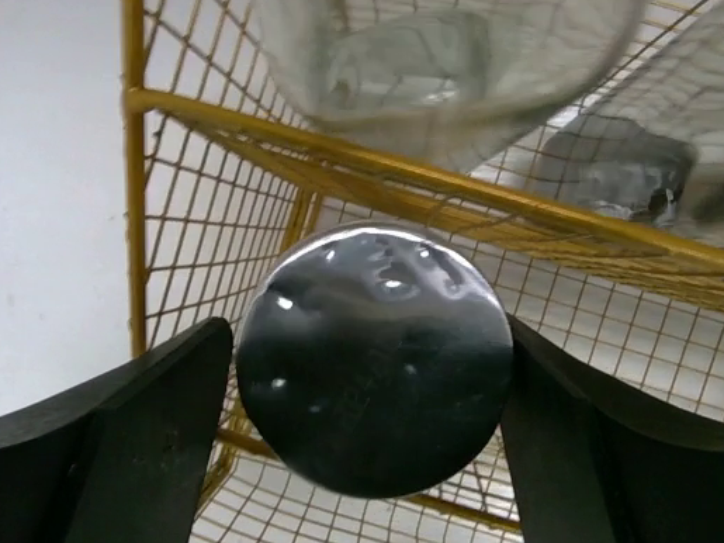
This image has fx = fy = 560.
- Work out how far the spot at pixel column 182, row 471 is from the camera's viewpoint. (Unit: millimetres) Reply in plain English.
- Looking through the camera, the spot at pixel column 182, row 471 is about 117mm away.
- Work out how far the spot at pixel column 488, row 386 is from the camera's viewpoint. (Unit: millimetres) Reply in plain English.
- Looking through the camera, the spot at pixel column 488, row 386 is about 111mm away.
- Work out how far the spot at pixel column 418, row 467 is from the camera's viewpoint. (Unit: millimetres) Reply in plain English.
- Looking through the camera, the spot at pixel column 418, row 467 is about 113mm away.
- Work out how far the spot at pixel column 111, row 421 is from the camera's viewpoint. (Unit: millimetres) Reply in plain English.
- Looking through the camera, the spot at pixel column 111, row 421 is about 87mm away.
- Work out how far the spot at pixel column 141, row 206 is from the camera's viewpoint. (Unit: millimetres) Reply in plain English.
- Looking through the camera, the spot at pixel column 141, row 206 is about 113mm away.
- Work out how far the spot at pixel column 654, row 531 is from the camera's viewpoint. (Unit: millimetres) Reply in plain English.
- Looking through the camera, the spot at pixel column 654, row 531 is about 62mm away.
